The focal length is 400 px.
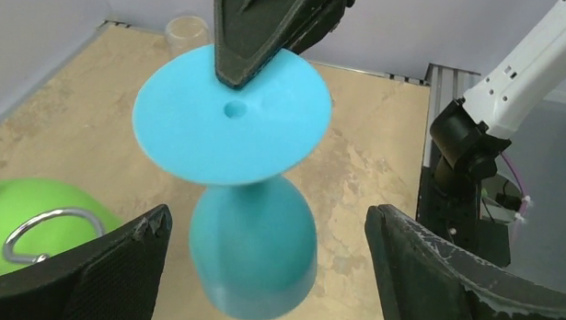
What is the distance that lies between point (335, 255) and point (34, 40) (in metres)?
0.687

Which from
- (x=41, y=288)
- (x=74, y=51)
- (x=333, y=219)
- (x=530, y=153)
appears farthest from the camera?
(x=74, y=51)

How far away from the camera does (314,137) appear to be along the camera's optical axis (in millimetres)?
140

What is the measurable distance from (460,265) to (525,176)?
2.007 feet

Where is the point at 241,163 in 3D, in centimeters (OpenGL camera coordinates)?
(-1.4, -0.1, -13.5)

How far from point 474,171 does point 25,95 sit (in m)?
0.772

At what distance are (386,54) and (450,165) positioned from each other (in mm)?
351

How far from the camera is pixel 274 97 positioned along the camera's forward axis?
0.154 metres

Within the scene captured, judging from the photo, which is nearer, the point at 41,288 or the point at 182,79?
the point at 41,288

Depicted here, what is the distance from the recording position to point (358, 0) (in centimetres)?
71.9

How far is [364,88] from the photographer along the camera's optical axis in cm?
74.2

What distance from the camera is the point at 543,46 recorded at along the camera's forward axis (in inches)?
15.86

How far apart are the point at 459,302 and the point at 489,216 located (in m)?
0.543

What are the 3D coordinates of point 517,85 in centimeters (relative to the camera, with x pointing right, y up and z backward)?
(26.4, 8.3, -42.8)

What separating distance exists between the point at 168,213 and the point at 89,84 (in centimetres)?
70.6

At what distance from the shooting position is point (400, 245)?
0.119 m

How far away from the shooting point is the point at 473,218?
0.543 metres

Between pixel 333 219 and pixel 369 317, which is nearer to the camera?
pixel 369 317

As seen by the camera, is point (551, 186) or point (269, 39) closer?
point (269, 39)

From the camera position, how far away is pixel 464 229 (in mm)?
533

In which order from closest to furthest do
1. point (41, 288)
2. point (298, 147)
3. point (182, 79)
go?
point (41, 288) < point (298, 147) < point (182, 79)

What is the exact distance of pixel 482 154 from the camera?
1.573 ft

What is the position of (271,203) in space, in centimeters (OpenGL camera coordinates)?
(-0.5, -2.2, -20.5)
